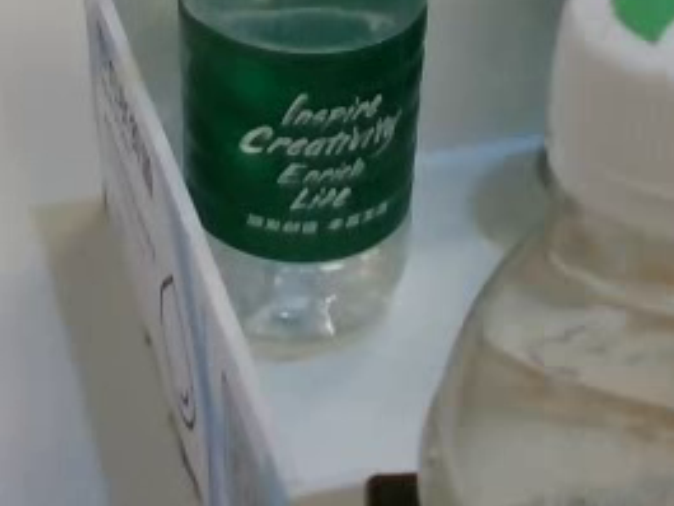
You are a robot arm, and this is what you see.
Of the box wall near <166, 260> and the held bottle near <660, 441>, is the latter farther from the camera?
No
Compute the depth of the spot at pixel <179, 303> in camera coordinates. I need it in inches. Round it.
About 14 in
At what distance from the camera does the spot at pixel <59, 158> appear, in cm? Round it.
About 49 cm
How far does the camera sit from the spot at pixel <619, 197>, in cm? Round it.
About 14 cm
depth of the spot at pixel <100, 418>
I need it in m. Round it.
About 0.40 m
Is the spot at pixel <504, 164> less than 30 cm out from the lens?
No
